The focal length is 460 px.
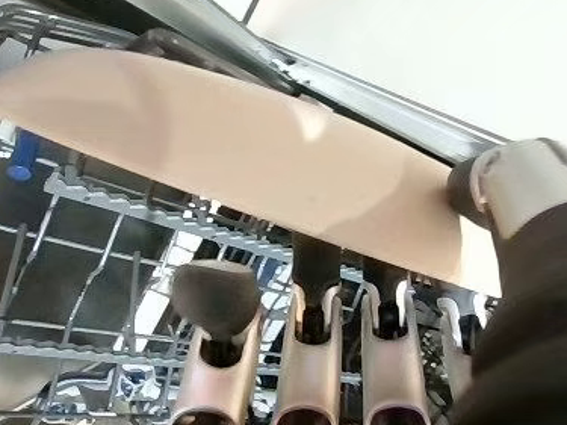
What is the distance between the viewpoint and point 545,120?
0.286 m

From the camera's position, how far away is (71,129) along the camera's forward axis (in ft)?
0.352

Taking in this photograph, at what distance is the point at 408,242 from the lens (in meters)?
0.112

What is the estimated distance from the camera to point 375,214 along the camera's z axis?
11.1 centimetres

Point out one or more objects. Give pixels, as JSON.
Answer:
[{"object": "plate", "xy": [215, 153]}, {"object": "rack wires", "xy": [49, 347]}]

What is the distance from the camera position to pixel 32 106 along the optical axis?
10.8 cm
